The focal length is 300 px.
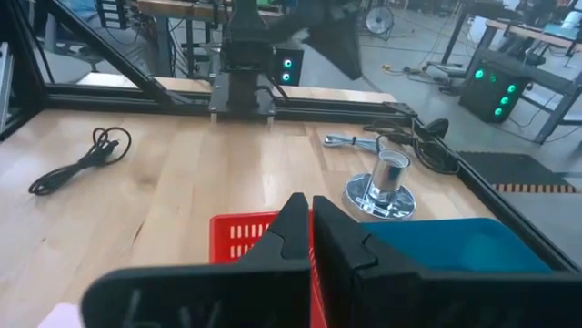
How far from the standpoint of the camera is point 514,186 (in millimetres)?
2121

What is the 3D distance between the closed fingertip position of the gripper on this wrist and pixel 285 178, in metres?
0.335

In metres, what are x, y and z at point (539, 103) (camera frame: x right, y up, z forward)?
(2.534, 0.610, 2.962)

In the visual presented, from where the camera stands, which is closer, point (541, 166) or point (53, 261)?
point (53, 261)

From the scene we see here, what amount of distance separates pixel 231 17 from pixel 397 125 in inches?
15.02

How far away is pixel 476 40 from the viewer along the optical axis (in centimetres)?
379.2

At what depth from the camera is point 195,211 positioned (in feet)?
1.194

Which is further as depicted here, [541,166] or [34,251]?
[541,166]

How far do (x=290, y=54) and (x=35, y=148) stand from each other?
2226 millimetres

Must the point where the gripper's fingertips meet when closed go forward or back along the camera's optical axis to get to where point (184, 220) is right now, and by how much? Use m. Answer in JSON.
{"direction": "forward", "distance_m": 0.240}

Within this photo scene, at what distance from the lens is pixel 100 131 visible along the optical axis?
1.573 feet

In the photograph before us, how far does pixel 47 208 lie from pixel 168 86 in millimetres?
387

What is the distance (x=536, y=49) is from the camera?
10.188 ft

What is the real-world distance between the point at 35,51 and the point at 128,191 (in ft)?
1.059

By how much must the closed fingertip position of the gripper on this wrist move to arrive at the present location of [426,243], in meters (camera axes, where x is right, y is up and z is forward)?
(0.136, -0.068, 0.208)

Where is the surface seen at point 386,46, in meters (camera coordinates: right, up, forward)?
(1.511, 1.834, 4.583)

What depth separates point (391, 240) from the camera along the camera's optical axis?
0.303 meters

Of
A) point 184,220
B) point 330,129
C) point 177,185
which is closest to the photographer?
point 184,220

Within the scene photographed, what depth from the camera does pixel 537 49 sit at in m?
3.106

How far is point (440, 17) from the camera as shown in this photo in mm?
4315

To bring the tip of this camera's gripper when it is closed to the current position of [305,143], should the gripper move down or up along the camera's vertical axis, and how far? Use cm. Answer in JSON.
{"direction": "up", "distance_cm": 5.5}

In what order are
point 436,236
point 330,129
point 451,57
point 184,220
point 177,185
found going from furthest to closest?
point 451,57 > point 330,129 > point 177,185 > point 184,220 > point 436,236

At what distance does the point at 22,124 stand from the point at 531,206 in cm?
253.8

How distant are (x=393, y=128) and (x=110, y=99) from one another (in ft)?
1.803

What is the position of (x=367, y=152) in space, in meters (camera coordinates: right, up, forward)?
(0.140, 0.020, 0.534)

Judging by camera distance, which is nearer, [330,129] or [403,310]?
[403,310]

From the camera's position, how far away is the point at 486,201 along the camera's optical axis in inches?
17.56
